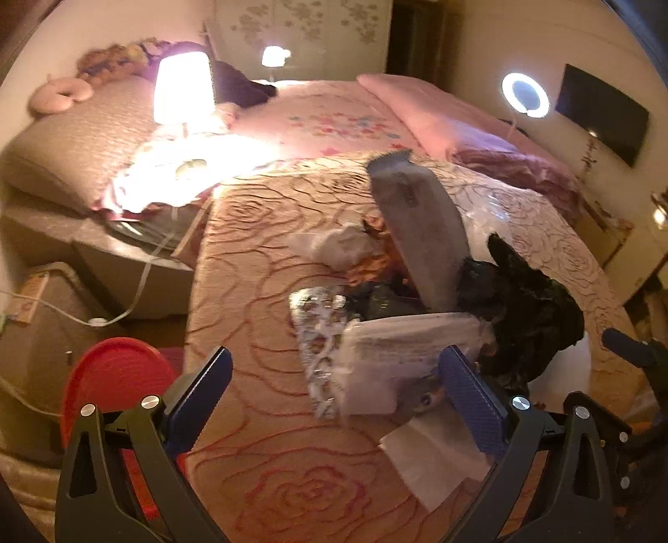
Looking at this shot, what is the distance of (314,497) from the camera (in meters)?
0.109

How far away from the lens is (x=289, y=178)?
307 mm

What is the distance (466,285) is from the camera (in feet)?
0.400

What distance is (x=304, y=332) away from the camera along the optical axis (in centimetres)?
17.2

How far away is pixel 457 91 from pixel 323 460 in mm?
3723

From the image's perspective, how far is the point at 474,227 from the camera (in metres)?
0.185

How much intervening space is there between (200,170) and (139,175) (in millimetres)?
238

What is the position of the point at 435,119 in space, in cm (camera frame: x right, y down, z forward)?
(34.6, -54.2, 71.1)

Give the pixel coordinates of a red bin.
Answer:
(113, 376)

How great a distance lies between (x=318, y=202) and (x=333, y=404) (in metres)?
0.209

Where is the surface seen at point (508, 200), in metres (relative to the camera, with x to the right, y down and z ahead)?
(0.291, -0.130, 0.346)

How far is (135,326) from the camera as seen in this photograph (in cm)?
75.7

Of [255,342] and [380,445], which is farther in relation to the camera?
[255,342]

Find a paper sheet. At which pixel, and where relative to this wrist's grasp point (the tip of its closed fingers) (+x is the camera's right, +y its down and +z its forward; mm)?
(434, 464), offset (59, 75, -16)

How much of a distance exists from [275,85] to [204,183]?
63.32 inches

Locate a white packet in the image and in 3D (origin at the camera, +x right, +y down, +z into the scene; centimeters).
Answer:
(401, 355), at (3.1, 3.6, 11.4)

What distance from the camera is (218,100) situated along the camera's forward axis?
0.983 metres

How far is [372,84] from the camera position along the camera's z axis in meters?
1.364

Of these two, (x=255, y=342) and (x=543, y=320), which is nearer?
(x=543, y=320)

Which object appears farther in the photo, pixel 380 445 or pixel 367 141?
pixel 367 141
